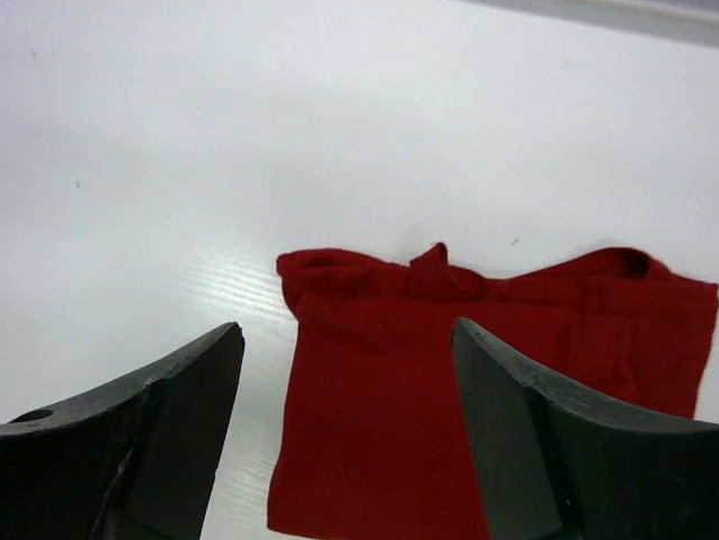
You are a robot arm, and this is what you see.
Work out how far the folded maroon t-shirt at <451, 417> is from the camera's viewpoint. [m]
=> 0.292 m
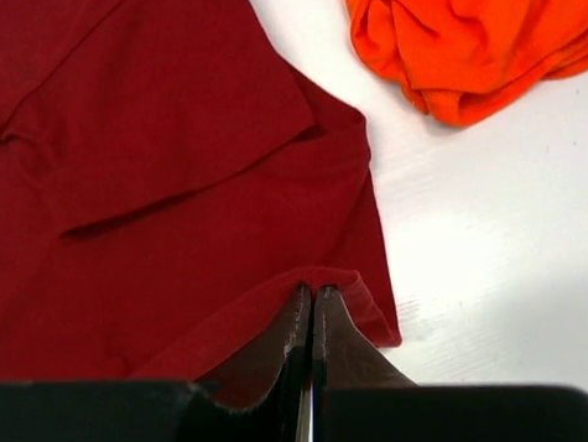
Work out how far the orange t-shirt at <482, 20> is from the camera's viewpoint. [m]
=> 0.308 m
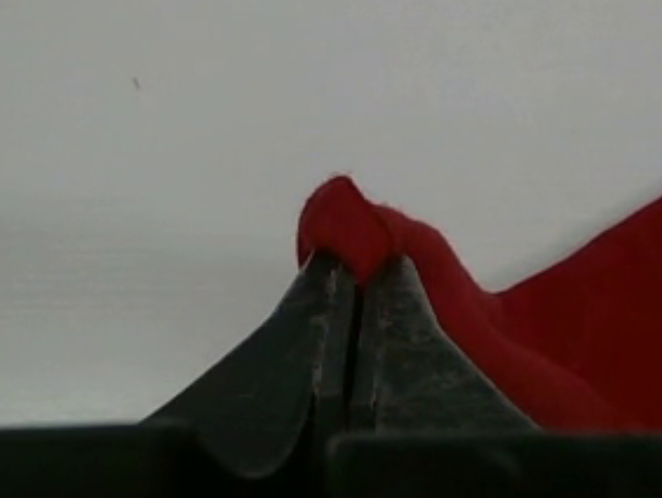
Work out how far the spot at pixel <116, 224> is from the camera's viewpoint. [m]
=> 0.406 m
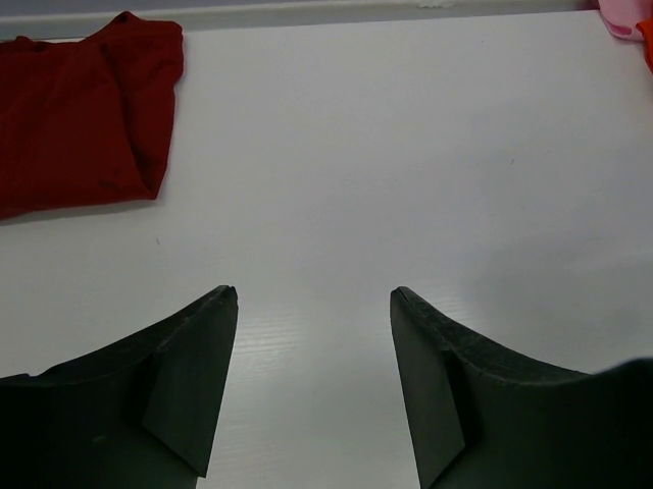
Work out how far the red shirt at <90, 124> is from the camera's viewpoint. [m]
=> 0.359 m
